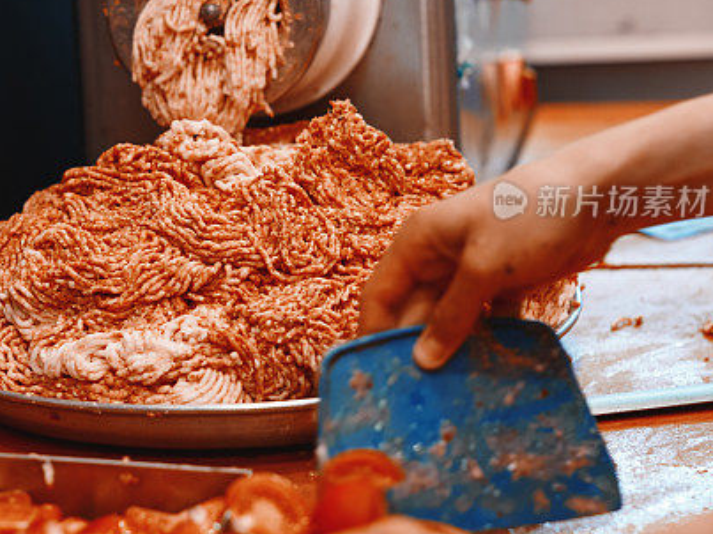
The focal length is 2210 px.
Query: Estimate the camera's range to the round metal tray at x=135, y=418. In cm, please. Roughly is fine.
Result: 150 cm.
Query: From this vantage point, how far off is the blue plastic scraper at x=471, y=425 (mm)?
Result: 1389 mm.
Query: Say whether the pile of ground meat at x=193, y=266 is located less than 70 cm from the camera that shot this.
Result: No.
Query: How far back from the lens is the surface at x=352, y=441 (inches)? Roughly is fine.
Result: 54 in.
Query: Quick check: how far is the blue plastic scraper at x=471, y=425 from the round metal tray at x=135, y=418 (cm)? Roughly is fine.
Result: 25 cm.
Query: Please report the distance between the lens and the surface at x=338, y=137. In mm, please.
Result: 1613 mm.
